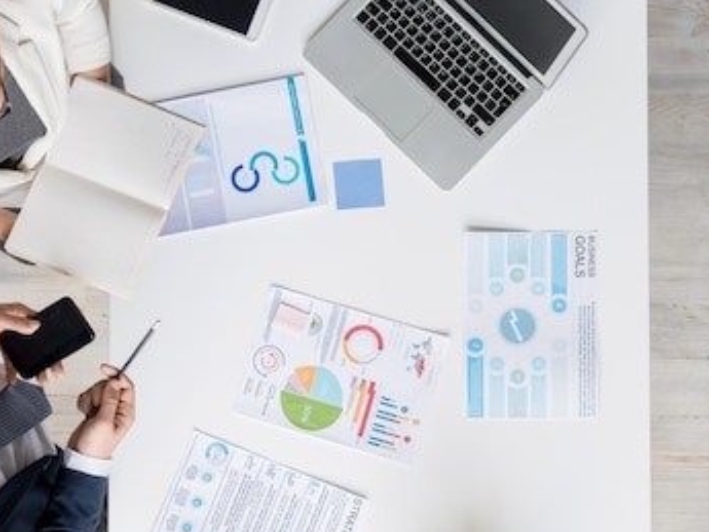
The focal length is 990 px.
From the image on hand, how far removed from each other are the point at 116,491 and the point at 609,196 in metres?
0.91

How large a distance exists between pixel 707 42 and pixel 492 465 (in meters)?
1.25

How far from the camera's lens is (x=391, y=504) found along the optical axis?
1.56 meters

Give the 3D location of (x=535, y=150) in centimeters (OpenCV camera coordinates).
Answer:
(28, -18, 159)

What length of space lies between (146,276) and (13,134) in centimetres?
29

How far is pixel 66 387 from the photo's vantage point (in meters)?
2.18

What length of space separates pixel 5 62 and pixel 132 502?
69 centimetres

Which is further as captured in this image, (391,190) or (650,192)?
(650,192)

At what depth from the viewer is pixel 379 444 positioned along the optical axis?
1553 millimetres

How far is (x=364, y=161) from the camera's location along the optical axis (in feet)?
5.18

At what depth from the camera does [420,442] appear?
5.11ft

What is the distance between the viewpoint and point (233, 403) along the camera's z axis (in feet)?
5.10

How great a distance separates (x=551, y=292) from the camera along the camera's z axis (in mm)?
1581

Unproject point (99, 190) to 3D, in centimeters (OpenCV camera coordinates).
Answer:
(-40, -12, 155)

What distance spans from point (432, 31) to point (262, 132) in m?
0.31

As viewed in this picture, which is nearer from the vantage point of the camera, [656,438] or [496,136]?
[496,136]

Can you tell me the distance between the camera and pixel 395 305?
1.57m

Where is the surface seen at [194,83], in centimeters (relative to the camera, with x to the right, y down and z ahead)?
(-26, -29, 157)

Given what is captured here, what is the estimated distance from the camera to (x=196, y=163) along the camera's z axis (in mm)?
1567

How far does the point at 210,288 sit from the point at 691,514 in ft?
4.26

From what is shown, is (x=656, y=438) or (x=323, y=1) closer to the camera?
(x=323, y=1)
